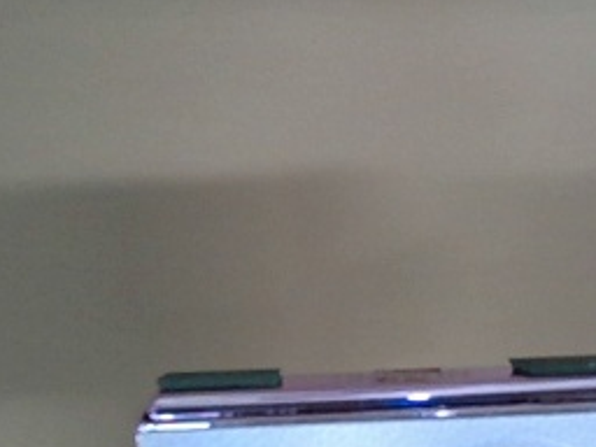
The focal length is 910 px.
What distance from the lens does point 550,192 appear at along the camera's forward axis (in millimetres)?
255

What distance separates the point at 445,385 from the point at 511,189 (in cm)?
13.9

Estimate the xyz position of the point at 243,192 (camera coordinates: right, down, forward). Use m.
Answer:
(-0.014, -0.008, 0.251)

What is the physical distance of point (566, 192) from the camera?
10.03 inches

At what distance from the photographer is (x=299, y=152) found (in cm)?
24.7

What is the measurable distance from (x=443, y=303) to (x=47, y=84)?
12.2 centimetres

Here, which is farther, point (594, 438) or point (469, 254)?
point (469, 254)

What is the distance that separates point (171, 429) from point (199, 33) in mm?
130

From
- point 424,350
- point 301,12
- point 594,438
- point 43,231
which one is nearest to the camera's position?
point 594,438

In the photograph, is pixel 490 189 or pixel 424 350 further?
pixel 424 350

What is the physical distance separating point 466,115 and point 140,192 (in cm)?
8.9

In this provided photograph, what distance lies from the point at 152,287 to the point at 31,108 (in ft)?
0.185

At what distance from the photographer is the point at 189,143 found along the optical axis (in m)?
0.245

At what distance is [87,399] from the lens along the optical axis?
10.79 inches

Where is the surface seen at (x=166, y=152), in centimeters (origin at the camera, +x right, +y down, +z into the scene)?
(-3.2, -1.8, 24.5)

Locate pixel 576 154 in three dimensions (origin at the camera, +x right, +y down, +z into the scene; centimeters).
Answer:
(7.9, -2.0, 25.0)

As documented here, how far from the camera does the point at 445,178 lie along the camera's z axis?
0.251m

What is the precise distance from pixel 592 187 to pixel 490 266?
0.125 ft

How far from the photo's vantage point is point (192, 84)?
0.782ft

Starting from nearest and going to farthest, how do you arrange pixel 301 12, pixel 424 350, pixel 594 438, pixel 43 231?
pixel 594 438
pixel 301 12
pixel 43 231
pixel 424 350

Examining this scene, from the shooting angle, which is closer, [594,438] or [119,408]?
[594,438]

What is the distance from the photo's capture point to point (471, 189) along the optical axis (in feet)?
0.831

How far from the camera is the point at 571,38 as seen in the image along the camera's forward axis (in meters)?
0.237
